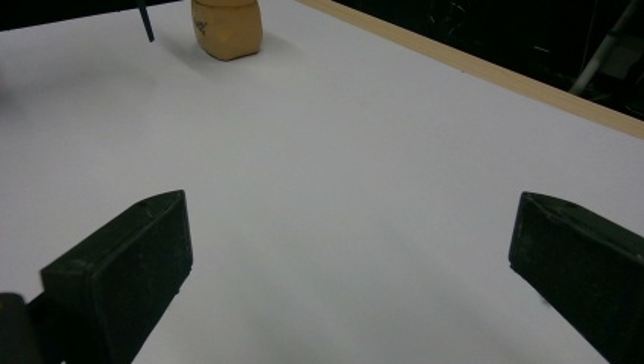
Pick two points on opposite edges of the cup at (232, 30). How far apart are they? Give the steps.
True span ≈ 7.2 cm
Edge pixels: (195, 30), (262, 30)
Span in the image = 262 − 195 = 67 px
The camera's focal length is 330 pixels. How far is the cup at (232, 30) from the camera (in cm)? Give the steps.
Distance from the camera = focal length × true span / span in the image = 330 × 7.2 / 67 = 35.5 cm
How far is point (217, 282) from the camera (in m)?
0.180
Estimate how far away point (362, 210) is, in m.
0.222
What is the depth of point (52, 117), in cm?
28.1
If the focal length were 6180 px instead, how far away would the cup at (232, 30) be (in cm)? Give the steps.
Distance from the camera = focal length × true span / span in the image = 6180 × 7.2 / 67 = 664.1 cm
